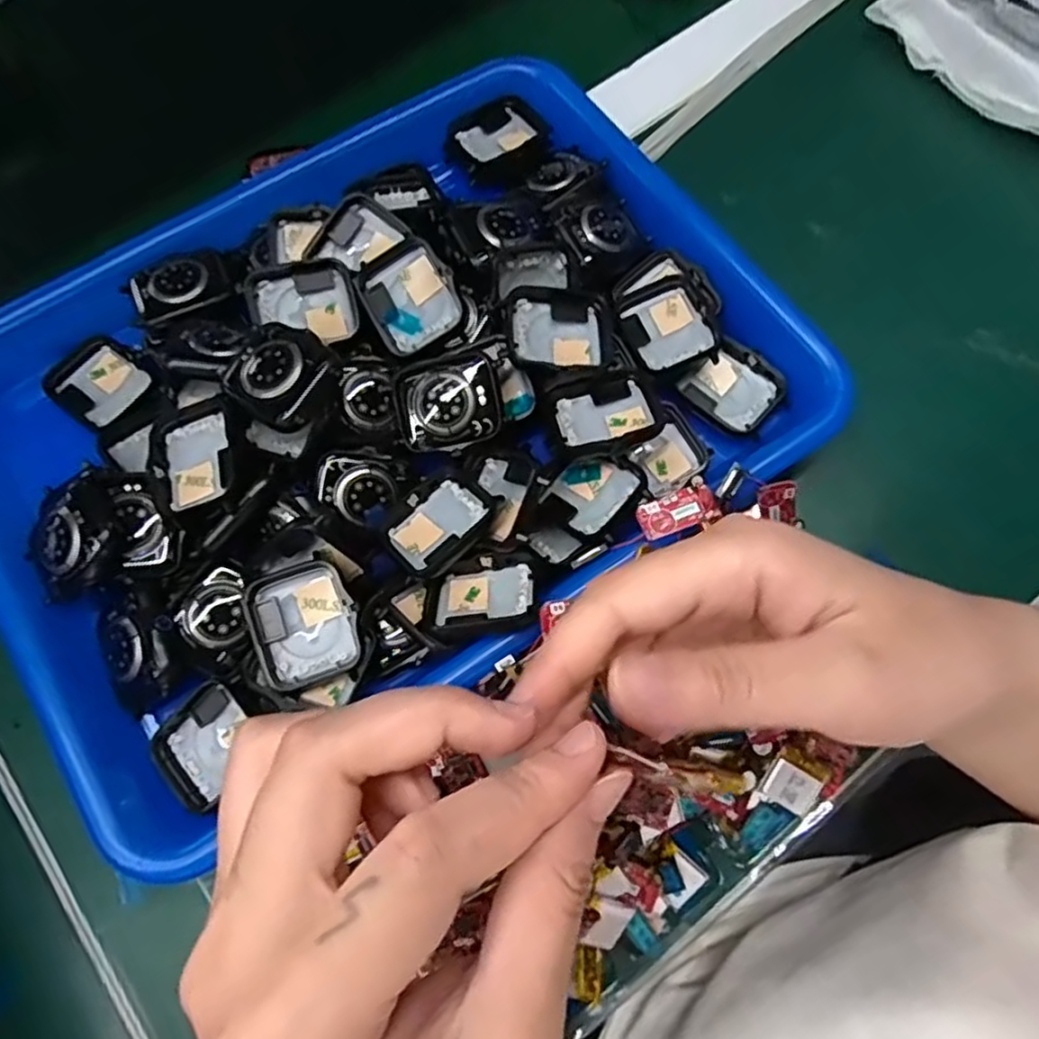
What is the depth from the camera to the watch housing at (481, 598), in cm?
25.9
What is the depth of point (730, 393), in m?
0.297
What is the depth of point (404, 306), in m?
0.286
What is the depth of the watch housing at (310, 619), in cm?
25.4
